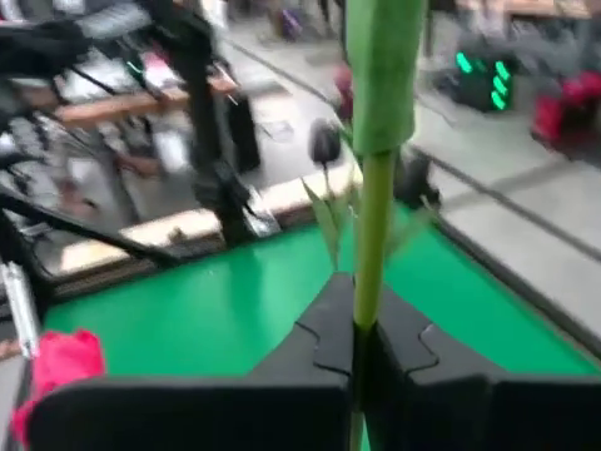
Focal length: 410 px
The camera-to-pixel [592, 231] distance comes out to 2.01 m.
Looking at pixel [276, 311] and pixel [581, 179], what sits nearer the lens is pixel [276, 311].
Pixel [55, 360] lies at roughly 0.22 m from the camera.
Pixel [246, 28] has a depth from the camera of 5.23 m.
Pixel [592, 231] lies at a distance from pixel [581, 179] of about 0.55 m.
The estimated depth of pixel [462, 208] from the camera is 2.32 m.
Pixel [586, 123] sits 3.03 m from the camera.
